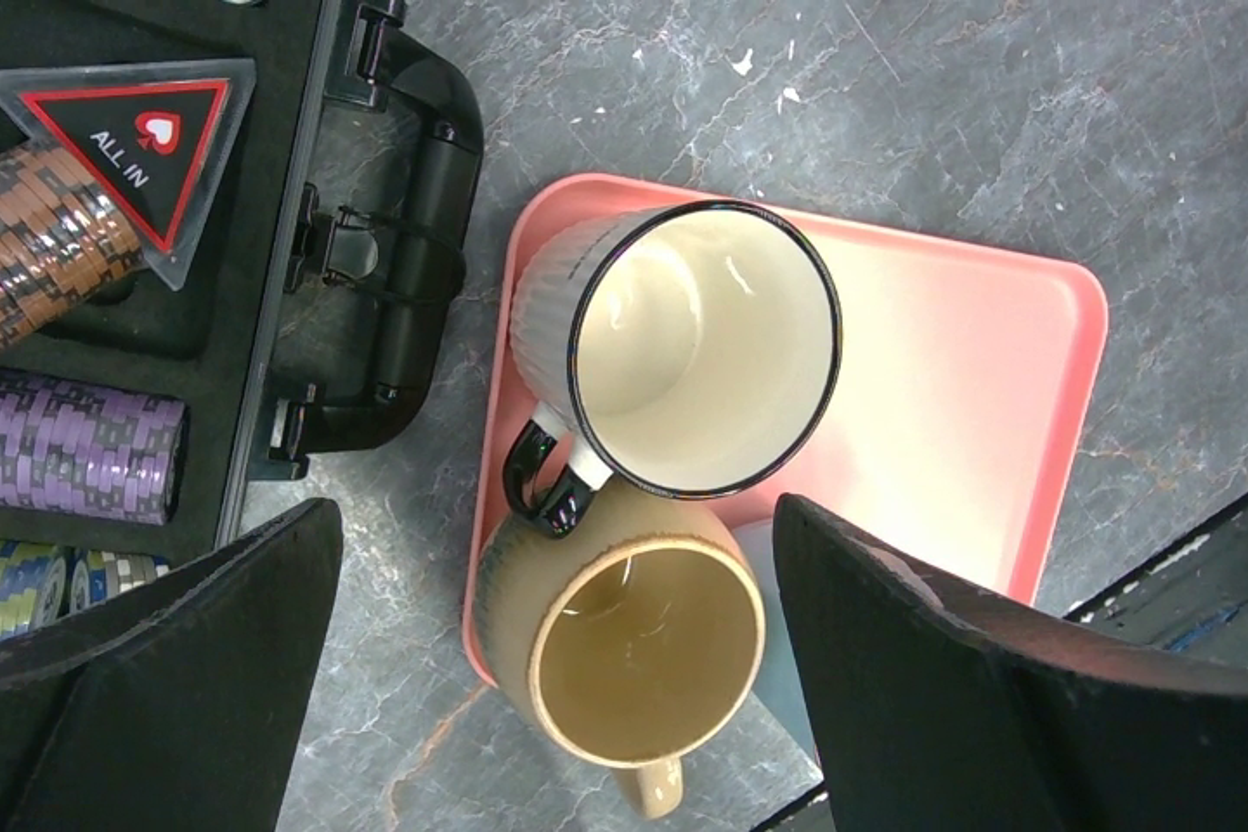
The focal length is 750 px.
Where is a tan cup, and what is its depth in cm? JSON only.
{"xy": [619, 614], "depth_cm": 31.7}
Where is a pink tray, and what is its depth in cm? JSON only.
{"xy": [936, 455], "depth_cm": 37.3}
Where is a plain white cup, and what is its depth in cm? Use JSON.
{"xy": [676, 316], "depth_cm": 30.8}
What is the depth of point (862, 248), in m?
0.34
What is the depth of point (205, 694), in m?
0.09
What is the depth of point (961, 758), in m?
0.08
